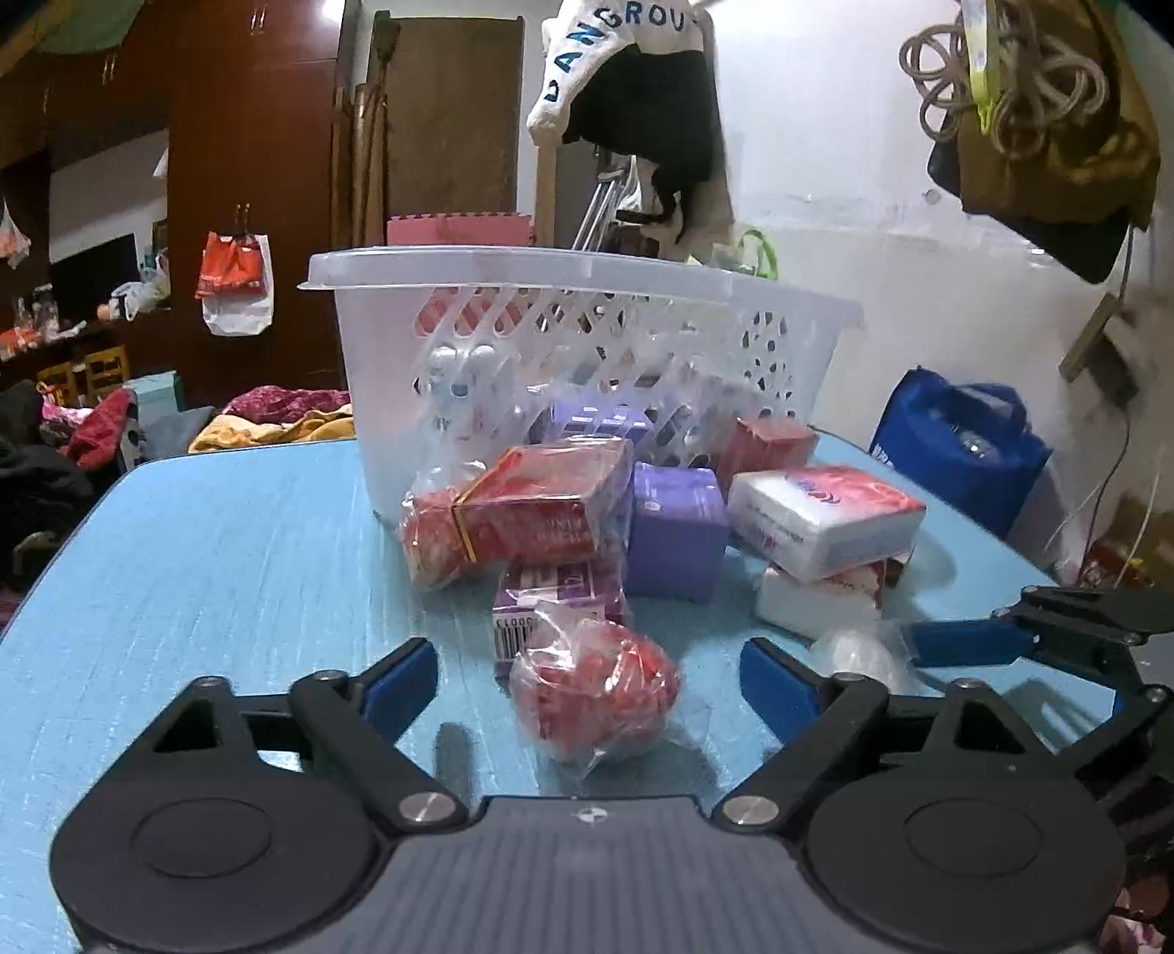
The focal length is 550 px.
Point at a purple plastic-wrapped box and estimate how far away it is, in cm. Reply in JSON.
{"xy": [679, 511], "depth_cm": 21.1}
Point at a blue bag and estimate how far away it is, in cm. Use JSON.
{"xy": [972, 422], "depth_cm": 63.8}
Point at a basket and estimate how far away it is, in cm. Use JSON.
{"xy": [450, 332], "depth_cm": 20.7}
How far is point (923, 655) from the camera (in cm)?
17.2
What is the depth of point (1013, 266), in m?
0.52
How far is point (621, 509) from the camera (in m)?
0.20
